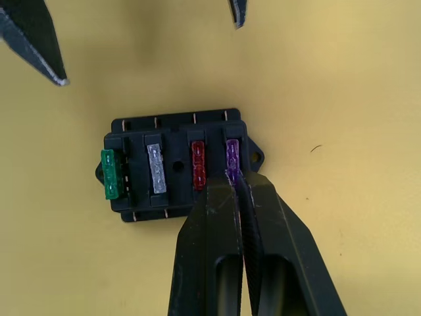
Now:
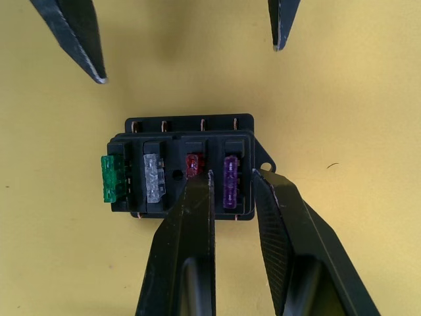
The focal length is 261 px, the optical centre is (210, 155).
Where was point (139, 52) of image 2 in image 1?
[118, 59]
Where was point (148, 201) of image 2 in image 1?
moved
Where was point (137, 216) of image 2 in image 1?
[132, 219]
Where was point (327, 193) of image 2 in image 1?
[315, 175]
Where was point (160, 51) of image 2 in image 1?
[139, 56]
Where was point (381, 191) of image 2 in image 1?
[368, 168]
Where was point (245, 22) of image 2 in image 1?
[217, 21]
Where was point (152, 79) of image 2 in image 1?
[134, 84]
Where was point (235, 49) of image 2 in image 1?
[210, 46]
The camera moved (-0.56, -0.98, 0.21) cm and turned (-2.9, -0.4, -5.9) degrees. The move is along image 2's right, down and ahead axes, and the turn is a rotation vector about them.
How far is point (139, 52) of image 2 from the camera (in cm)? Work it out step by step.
Match in image 1: (118, 59)
Lens distortion: small
Corrected for the turn = (118, 59) rotated by (2.9, 0.4, 5.9) degrees = (129, 35)
Disparity in y = 35 - 52 = -17 px
Pixels from centre = 35 - 155 = -120 px
Depth = (focal length * move down - pixels from centre * move ahead) / disparity = (261 * (-0.98) - (-120) * 0.21) / (-17) = (-255.78 - (-25.2)) / (-17) = -230.58 / (-17) = 13.6 cm
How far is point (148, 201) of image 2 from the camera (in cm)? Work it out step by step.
Match in image 1: it moved, so can't triangulate
Depth ≈ 11.5 cm
